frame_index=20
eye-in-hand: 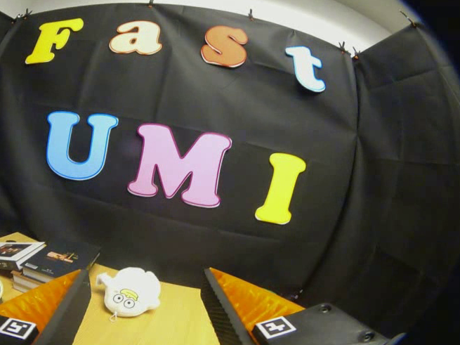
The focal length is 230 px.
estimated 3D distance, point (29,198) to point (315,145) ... 121.6 cm
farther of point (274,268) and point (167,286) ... point (274,268)
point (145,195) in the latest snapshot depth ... 78.8 cm
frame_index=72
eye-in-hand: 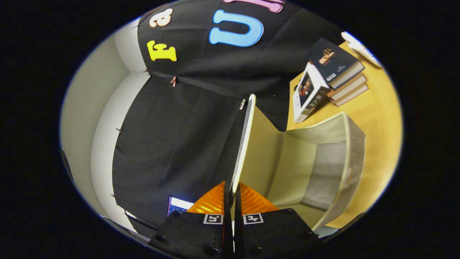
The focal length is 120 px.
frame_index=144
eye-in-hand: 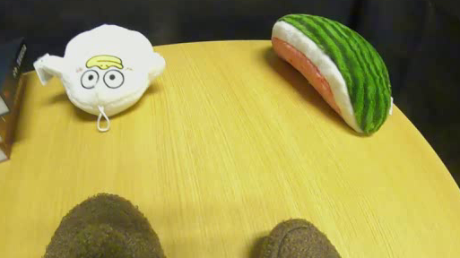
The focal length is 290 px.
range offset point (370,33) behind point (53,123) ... 42.3 cm
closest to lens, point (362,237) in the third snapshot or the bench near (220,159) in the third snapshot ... point (362,237) in the third snapshot
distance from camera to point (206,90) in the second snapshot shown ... 101.5 cm
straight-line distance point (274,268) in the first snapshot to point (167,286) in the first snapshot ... 45.6 cm
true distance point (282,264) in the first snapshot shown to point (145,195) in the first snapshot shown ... 65.6 cm
